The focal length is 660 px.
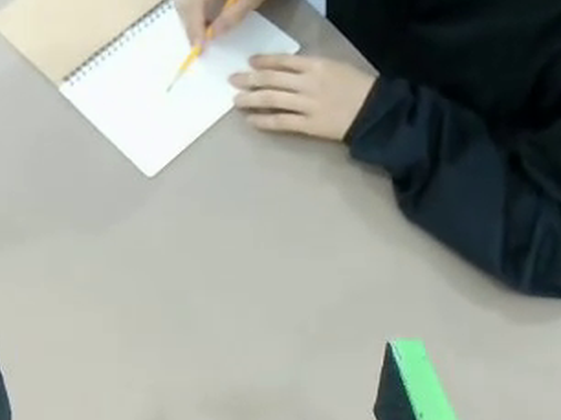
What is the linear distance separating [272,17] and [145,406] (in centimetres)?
41.2

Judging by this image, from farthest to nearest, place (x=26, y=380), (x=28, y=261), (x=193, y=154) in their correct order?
(x=193, y=154)
(x=28, y=261)
(x=26, y=380)

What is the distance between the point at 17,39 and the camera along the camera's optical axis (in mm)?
669

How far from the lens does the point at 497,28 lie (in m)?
0.544

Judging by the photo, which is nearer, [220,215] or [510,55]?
[510,55]

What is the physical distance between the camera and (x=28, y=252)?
0.583 meters

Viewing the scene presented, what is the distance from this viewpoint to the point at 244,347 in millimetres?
561

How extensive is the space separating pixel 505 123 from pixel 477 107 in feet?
0.104

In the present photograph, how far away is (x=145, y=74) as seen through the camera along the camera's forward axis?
0.654 meters

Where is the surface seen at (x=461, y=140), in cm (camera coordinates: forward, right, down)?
(58.0, 16.2, -6.2)

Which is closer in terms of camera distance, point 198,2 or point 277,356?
point 277,356

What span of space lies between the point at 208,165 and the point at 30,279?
196 millimetres

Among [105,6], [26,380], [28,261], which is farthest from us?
[105,6]

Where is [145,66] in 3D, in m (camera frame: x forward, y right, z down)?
(0.657, -0.136, -0.145)

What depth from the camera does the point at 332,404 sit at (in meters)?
0.546

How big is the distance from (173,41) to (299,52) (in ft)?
0.431

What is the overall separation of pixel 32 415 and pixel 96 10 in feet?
1.394

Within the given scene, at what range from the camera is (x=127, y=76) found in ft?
2.139

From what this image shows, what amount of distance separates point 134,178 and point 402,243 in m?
0.255

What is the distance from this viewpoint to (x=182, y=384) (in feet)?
1.795

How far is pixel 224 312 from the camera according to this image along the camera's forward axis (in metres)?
0.572

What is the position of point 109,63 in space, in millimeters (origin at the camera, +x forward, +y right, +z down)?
(657, -175, -150)
